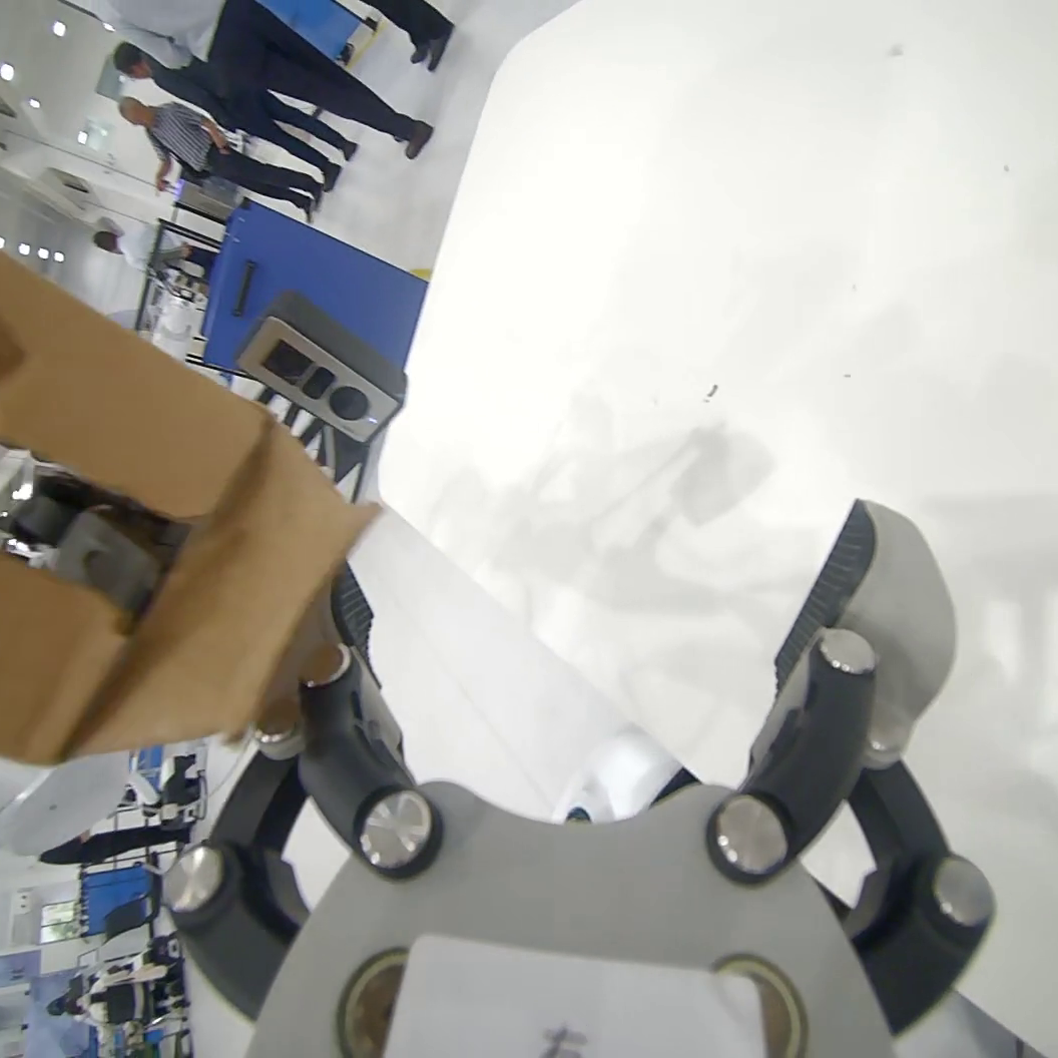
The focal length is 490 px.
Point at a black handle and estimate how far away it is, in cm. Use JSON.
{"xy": [248, 270], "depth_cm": 114.1}
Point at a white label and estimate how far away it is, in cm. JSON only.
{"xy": [467, 997], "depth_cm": 4.2}
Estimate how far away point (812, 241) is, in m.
0.265
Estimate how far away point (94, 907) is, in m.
2.910
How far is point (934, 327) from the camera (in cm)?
21.6
